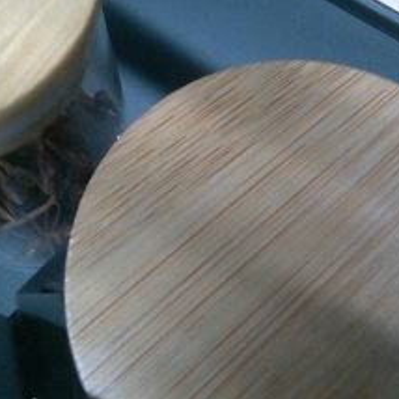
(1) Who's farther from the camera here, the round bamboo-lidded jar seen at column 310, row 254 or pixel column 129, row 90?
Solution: pixel column 129, row 90
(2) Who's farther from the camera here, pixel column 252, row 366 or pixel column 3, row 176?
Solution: pixel column 3, row 176
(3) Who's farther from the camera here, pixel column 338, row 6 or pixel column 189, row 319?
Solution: pixel column 338, row 6
